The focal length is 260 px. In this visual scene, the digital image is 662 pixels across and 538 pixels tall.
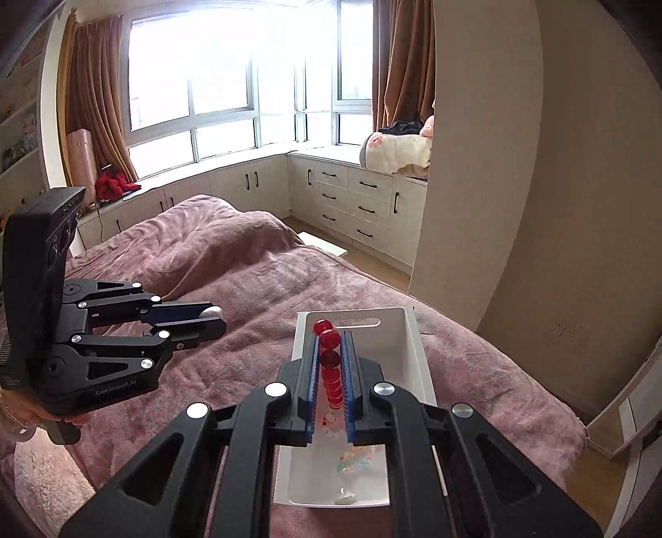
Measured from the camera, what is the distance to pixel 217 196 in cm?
171.2

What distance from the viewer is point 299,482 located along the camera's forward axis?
0.792ft

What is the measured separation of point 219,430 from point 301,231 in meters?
2.07

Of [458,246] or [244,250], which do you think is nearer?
[244,250]

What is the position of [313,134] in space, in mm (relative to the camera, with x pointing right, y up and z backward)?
(-200, 1562, -2511)

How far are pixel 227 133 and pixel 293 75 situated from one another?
3.295 feet

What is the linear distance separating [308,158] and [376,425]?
196.8 cm

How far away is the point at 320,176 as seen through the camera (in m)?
1.78

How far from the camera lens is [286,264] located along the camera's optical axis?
0.66m

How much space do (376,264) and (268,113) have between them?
1.97 meters

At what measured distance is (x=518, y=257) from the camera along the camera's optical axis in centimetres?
71.2

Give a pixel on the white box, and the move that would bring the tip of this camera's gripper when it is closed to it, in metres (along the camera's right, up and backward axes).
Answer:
(418, 373), offset (0.112, -0.092, -0.172)

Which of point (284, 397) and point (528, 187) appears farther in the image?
point (528, 187)

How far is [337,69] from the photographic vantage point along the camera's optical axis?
5.894ft

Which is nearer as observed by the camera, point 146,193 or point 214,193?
point 146,193

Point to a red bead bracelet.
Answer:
[329,364]

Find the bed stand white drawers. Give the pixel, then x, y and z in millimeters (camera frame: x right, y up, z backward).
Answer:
(356,198), at (167, 502, -1617)

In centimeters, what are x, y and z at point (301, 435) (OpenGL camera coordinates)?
(-0.9, -4.8, -6.6)

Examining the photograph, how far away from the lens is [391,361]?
16.48 inches

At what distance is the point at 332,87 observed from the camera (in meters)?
1.93
